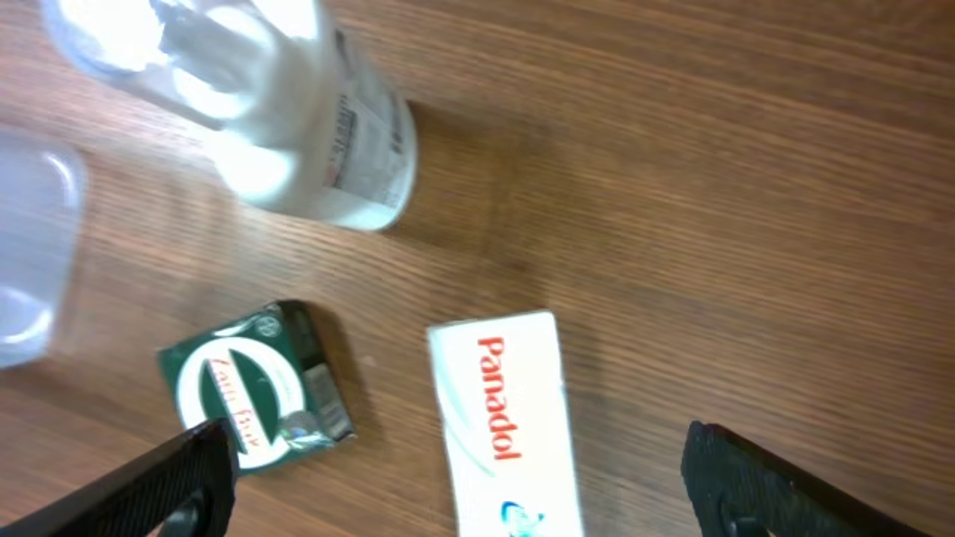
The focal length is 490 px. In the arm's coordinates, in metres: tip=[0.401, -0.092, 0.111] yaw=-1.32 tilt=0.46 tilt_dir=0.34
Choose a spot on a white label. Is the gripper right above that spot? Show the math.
White label: pixel (496, 357)
Spot straight below the gripper: (484, 363)
Error right in the image ≈ 0.005 m
Error up in the image ≈ 0.003 m
Image right, in the arm's axes = (cos(yaw), sin(yaw)) = (cos(-1.32), sin(-1.32)) = (0.248, -0.969)
Image up, in the arm's axes = (-sin(yaw), cos(yaw)) = (0.969, 0.248)
Move = error right × image right + error up × image up = 0.005 × (0.248, -0.969) + 0.003 × (0.969, 0.248) = (0.004, -0.004) m
New position = tip + move = (0.401, -0.092) + (0.004, -0.004) = (0.405, -0.096) m
Distance to move = √(0.004² + (-0.004)²) = 0.006 m
Lined up (within 0.02 m)? 0.006 < 0.02, so yes
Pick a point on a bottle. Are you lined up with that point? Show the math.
Bottle: pixel (246, 64)
Spot straight below the gripper: (484, 363)
Error right in the image ≈ -0.050 m
Error up in the image ≈ 0.079 m
Image right, in the arm's axes = (cos(yaw), sin(yaw)) = (cos(-1.32), sin(-1.32)) = (0.248, -0.969)
Image up, in the arm's axes = (-sin(yaw), cos(yaw)) = (0.969, 0.248)
Move = error right × image right + error up × image up = -0.050 × (0.248, -0.969) + 0.079 × (0.969, 0.248) = (0.064, 0.068) m
New position = tip + move = (0.401, -0.092) + (0.064, 0.068) = (0.465, -0.024) m
Distance to move = √(0.064² + 0.068²) = 0.093 m
Lined up (within 0.02 m)? 0.093 ≥ 0.02, so no
